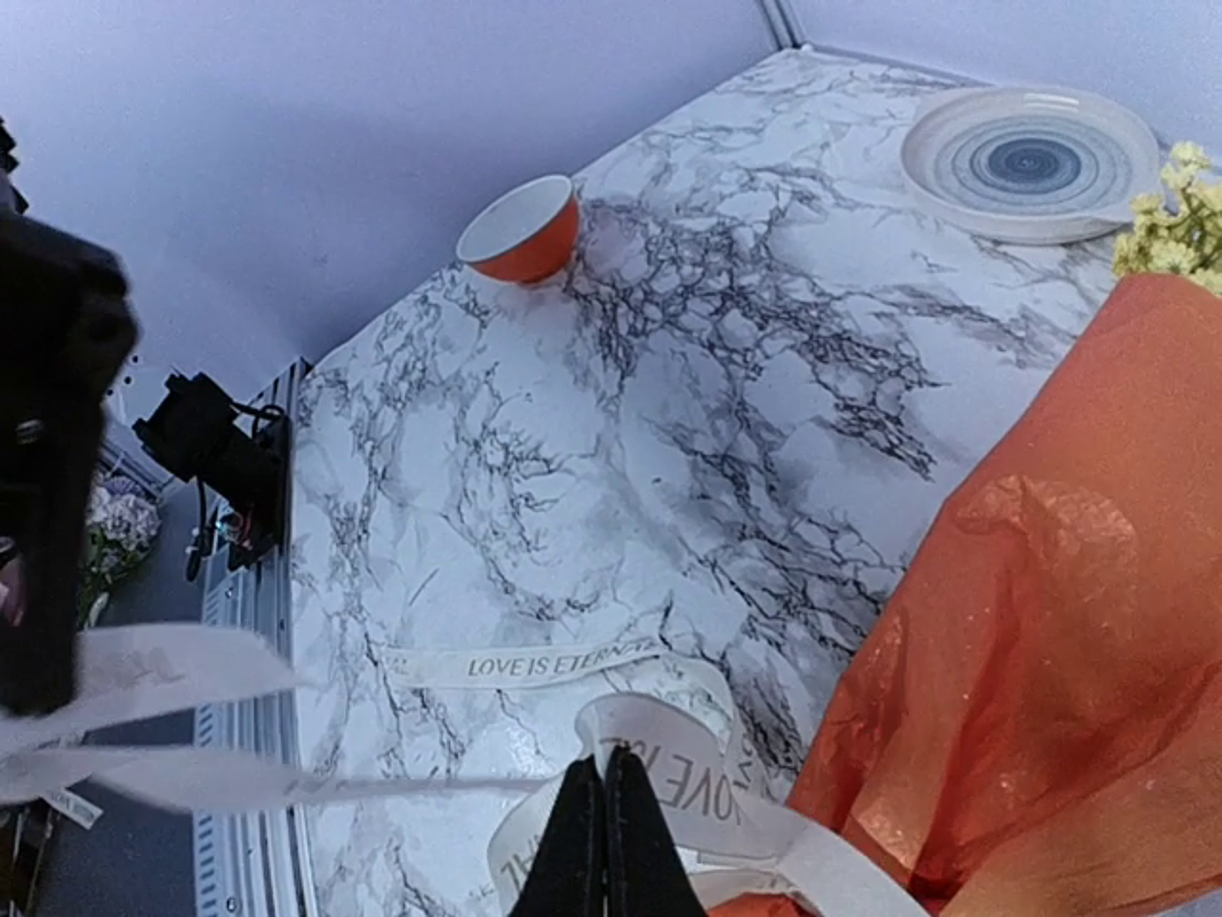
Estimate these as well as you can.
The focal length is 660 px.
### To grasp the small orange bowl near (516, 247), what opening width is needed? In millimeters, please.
102 mm.

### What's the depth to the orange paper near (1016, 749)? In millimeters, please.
171 mm.

